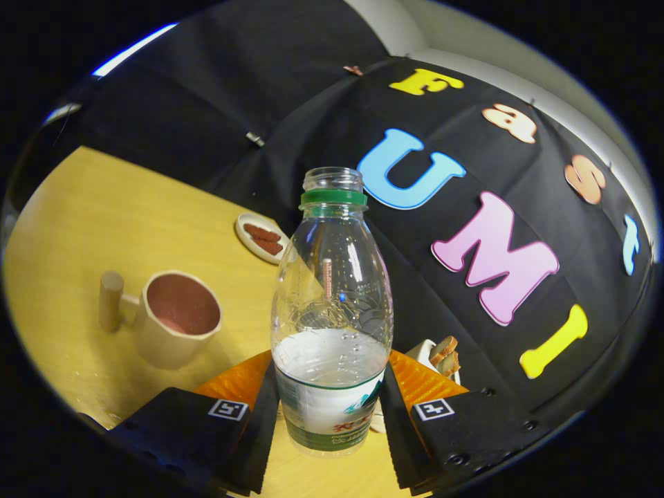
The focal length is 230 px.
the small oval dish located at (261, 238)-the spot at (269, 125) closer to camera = small oval dish located at (261, 238)
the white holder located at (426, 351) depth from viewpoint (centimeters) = 32.4
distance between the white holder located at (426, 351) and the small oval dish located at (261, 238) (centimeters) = 54.9
